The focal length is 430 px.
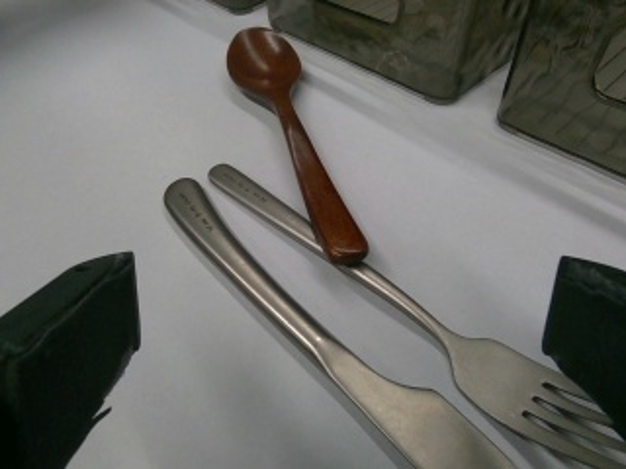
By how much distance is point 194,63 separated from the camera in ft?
0.879

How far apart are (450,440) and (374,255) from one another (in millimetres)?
68

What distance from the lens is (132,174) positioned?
205mm

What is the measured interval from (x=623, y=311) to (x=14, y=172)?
0.255 meters

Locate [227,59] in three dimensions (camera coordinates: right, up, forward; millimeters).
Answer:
(-48, 98, 237)

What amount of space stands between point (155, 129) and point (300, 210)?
10.3cm

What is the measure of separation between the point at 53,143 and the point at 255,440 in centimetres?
19.7

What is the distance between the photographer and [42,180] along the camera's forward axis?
8.22 inches

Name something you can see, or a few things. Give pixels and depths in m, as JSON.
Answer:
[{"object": "steel knife", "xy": [304, 331], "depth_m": 0.144}, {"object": "glossy brown wooden spoon", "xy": [290, 126], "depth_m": 0.203}, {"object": "brushed-steel fork", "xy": [390, 294], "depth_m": 0.150}]

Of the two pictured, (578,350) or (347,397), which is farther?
(347,397)

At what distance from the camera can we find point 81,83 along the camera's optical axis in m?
0.266

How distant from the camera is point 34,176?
0.692 ft

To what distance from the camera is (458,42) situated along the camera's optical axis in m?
0.198

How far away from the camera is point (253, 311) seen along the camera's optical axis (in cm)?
15.2

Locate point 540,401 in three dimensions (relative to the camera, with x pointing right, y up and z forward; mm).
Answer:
(66, -49, 126)

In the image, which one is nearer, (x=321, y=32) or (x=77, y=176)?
(x=77, y=176)

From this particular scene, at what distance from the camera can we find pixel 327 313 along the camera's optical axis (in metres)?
0.150

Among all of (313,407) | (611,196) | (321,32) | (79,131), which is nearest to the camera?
(313,407)
